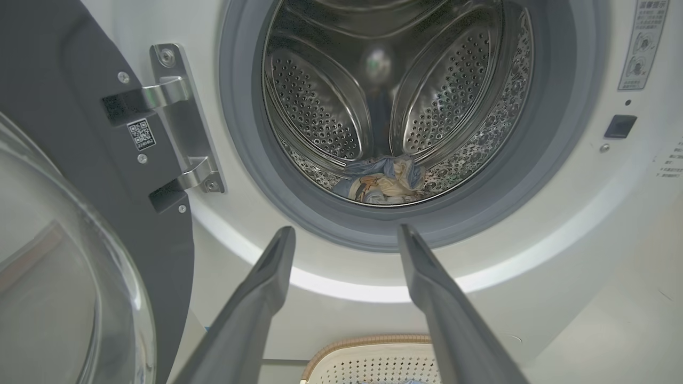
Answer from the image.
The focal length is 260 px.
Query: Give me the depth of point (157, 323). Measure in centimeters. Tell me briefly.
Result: Looking through the camera, point (157, 323) is about 19.5 cm away.
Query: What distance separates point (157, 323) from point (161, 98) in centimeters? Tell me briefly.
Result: The real-world distance between point (157, 323) and point (161, 98) is approximately 16.7 cm.
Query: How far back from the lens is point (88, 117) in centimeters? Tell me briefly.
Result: Point (88, 117) appears at a camera distance of 14.0 cm.
